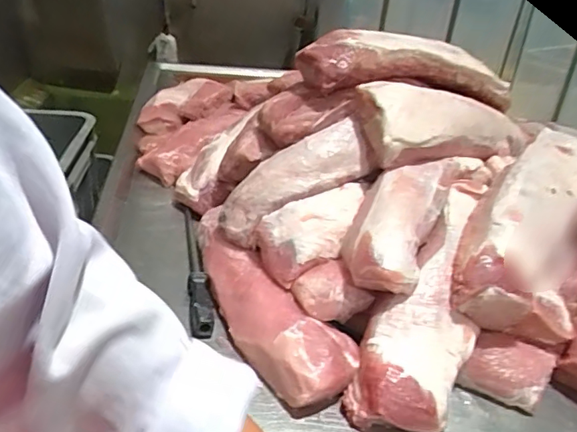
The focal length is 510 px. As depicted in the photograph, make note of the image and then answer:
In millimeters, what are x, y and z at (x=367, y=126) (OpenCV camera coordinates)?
(128, -146, 834)

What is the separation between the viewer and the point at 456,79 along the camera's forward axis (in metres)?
0.989

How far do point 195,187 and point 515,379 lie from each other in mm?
658

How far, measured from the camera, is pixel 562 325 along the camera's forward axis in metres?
0.716

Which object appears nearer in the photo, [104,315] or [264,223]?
[104,315]

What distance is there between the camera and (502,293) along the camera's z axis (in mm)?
670

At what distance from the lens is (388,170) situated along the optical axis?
82.3cm

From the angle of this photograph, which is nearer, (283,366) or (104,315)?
(104,315)

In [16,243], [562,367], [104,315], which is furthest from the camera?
[562,367]

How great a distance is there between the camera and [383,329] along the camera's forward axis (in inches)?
26.62

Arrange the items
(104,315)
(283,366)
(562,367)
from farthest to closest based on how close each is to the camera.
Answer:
(562,367) > (283,366) > (104,315)

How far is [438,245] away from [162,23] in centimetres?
208.7

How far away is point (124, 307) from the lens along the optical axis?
1.087 feet

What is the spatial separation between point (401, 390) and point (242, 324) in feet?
0.761

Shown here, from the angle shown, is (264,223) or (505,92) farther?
(505,92)

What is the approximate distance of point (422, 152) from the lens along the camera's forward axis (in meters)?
0.825

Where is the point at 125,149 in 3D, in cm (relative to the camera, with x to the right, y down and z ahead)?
(-42.2, -17.2, 132.9)

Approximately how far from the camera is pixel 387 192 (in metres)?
0.775

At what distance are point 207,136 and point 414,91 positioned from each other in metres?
0.519

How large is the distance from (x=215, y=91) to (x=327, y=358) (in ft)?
3.161

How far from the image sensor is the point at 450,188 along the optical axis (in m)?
0.827

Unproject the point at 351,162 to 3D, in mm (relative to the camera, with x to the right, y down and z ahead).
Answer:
(102, -87, 838)

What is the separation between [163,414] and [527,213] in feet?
2.081
